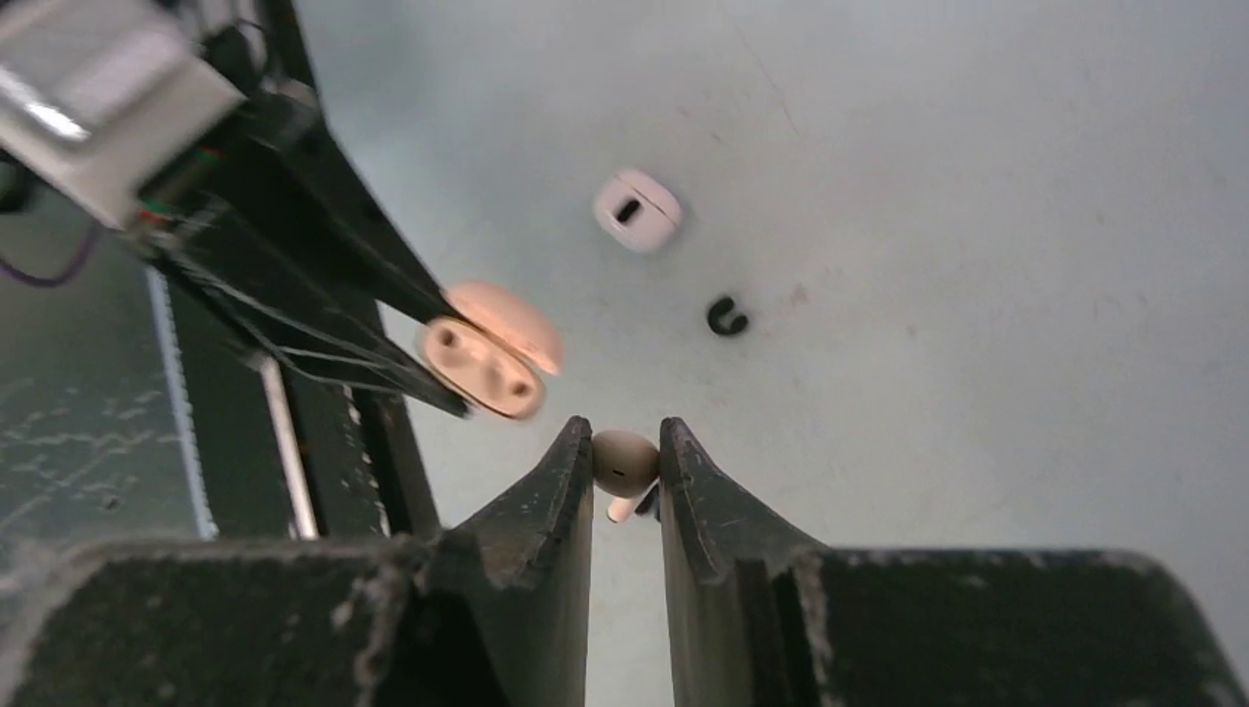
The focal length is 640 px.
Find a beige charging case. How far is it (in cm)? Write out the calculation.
Pixel: (479, 346)
Opposite edges: (466, 397), (519, 299)
Apparent size = √((519 − 466)² + (397 − 299)²) = 111 px
True size ≈ 4.2 cm
Distance from the camera = focal length × true size / apparent size = 640 × 4.2 / 111 = 24.2 cm
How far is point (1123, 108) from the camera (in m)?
0.399
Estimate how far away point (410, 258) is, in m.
0.249
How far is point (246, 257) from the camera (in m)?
0.205
